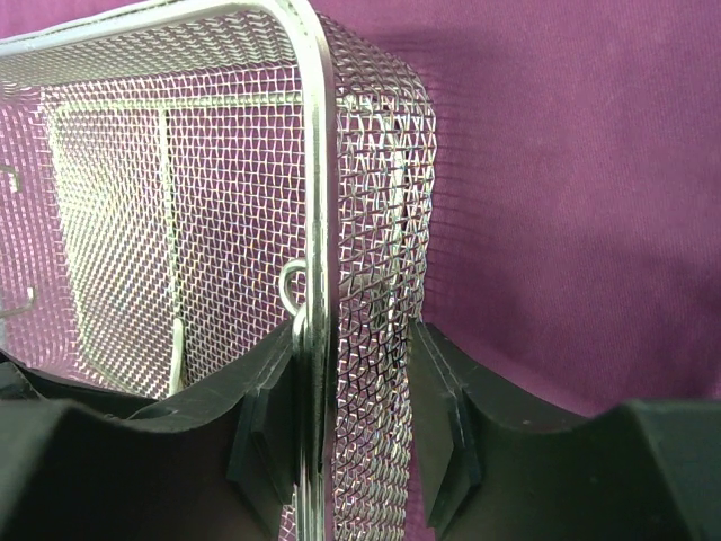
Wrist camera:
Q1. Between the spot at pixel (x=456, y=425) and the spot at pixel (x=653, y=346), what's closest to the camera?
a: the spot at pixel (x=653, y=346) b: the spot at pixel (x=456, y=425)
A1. b: the spot at pixel (x=456, y=425)

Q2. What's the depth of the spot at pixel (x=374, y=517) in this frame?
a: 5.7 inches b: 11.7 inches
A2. a: 5.7 inches

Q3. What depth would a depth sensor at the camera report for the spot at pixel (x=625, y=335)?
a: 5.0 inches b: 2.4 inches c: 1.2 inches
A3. a: 5.0 inches

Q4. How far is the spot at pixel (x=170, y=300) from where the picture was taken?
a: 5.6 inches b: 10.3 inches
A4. b: 10.3 inches

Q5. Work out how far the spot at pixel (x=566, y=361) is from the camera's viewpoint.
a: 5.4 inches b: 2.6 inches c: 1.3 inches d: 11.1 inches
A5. a: 5.4 inches

